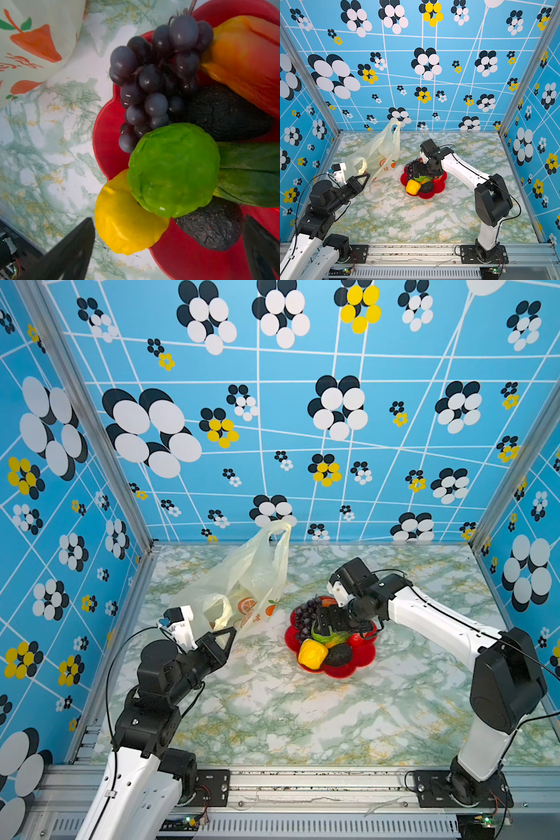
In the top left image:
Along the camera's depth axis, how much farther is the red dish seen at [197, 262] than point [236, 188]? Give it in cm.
5.6 cm
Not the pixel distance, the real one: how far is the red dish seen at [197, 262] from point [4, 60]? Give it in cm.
27.6 cm
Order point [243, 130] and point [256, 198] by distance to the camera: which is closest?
point [256, 198]
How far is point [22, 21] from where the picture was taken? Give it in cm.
15.4 cm
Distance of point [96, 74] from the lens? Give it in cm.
24.2 cm
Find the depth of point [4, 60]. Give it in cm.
17.6 cm
